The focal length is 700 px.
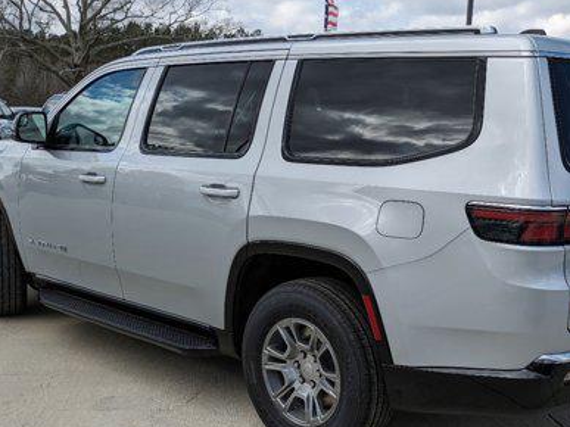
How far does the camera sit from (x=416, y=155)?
268cm

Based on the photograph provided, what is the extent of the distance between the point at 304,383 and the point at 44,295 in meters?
2.16

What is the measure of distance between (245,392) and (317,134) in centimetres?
161

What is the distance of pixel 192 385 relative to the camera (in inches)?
158

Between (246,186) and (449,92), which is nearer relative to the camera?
(449,92)

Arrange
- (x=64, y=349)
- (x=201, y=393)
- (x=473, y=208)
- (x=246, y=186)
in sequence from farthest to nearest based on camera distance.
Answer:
(x=64, y=349), (x=201, y=393), (x=246, y=186), (x=473, y=208)

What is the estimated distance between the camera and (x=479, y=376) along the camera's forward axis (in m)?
2.52

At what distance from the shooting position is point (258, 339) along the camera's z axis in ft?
10.6

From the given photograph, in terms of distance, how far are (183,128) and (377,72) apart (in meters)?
1.19

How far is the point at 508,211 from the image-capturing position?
2385 millimetres

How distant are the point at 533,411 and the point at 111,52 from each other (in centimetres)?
4317

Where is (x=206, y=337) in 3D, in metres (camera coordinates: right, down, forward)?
(-0.39, 0.63, 3.57)

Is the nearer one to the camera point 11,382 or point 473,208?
point 473,208

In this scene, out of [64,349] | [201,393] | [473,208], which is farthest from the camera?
[64,349]

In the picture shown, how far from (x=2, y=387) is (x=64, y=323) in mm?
1178

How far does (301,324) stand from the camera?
3.08 metres

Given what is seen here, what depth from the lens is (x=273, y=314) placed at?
123 inches

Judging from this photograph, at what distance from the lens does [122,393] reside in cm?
387

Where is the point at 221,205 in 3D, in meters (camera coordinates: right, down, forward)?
(-0.29, -0.04, 3.31)

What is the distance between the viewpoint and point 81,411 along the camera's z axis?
3.64 meters

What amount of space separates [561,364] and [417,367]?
0.54m

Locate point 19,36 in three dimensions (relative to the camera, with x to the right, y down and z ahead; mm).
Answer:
(-13563, -9121, 37737)

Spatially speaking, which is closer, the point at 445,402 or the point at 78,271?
the point at 445,402
